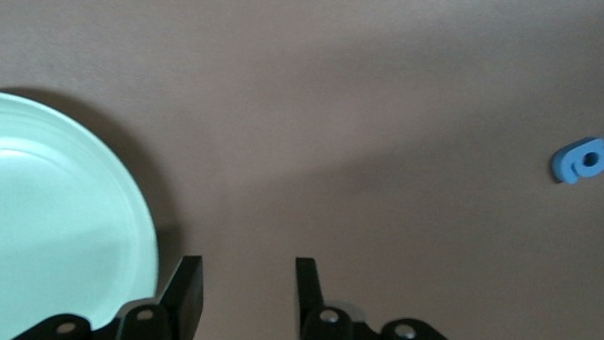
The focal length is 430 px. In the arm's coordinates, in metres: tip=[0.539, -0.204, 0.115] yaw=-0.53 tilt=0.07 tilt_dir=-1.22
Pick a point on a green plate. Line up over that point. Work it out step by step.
Green plate: at (62, 242)
Where the gripper would land: (249, 201)
Error right in the image: about -0.122 m
Error up in the image: about -0.022 m
Image right, in the arm's axes = (cos(yaw), sin(yaw)) = (cos(-0.53), sin(-0.53)) = (0.863, -0.506)
Image up, in the arm's axes = (-sin(yaw), cos(yaw)) = (0.506, 0.863)
Move = error right * image right + error up * image up = -0.122 * (0.863, -0.506) + (-0.022) * (0.506, 0.863) = (-0.116, 0.043) m
Target = tip + move = (0.539, -0.204) + (-0.116, 0.043) = (0.423, -0.161) m
Length of the move = sqrt((-0.116)^2 + 0.043^2) = 0.124 m
Lined up already (within 0.02 m)? 0.124 >= 0.02, so no
